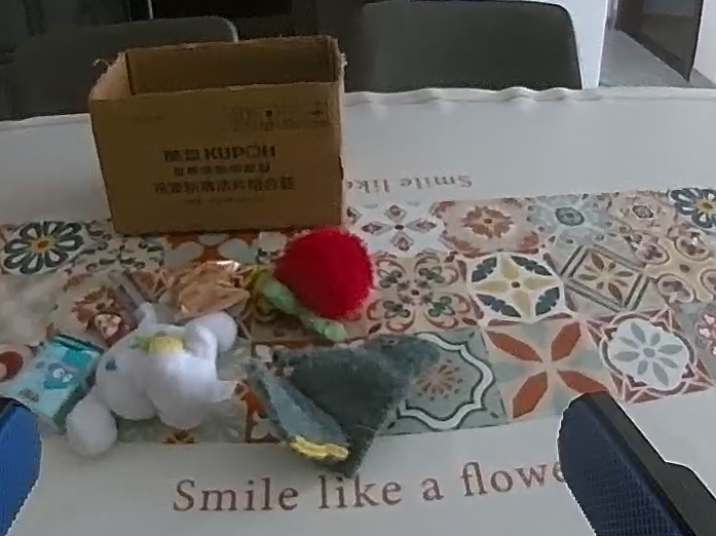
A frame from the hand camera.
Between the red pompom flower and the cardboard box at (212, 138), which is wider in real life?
The cardboard box.
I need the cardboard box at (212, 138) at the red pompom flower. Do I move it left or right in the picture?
Right.
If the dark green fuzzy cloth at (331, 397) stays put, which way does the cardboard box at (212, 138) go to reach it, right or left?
Right.
